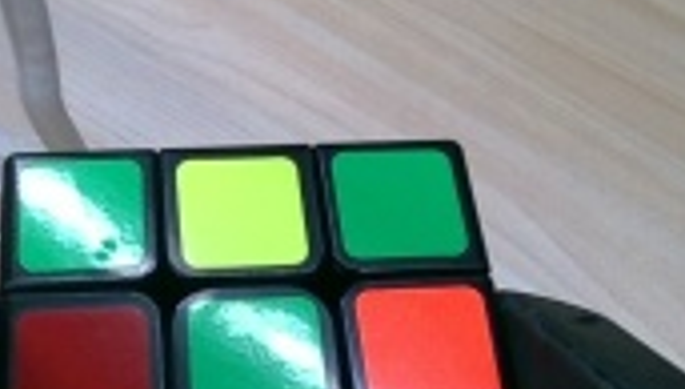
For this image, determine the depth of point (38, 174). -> Approx. 0.107 m
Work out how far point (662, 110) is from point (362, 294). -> Approx. 0.262 m
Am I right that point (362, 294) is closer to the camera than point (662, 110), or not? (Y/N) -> Y
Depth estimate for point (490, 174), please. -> Approx. 0.315 m
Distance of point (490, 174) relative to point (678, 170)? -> Approx. 0.064 m
